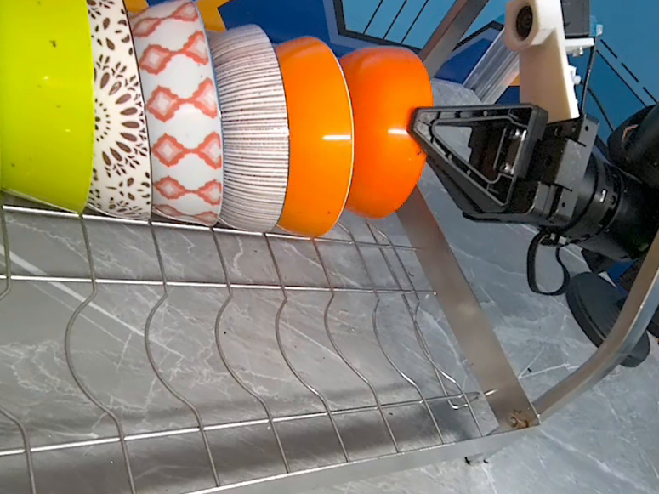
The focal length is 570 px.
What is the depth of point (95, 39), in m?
0.257
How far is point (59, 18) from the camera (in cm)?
24.4
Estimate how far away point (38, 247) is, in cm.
33.1
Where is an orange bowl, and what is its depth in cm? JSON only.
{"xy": [311, 73], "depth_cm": 31.9}
